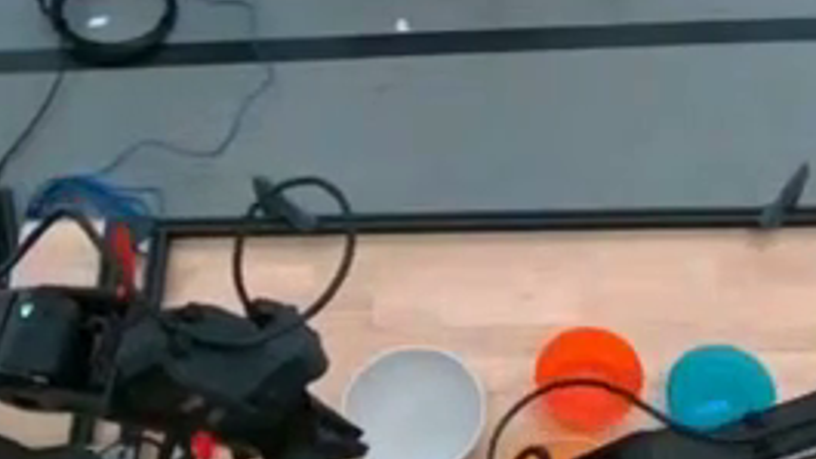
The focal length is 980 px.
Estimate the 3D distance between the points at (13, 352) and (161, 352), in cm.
9.4
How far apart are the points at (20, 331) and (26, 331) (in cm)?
0.4
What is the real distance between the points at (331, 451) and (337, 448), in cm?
0.5
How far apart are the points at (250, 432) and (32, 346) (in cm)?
15.6
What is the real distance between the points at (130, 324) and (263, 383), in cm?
9.5
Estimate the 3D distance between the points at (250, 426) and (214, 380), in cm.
10.5
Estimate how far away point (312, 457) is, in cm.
67.1
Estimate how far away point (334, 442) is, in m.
0.733
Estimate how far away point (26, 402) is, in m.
0.608
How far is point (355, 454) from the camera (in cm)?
76.5
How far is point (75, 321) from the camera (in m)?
0.618
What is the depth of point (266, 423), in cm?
69.7
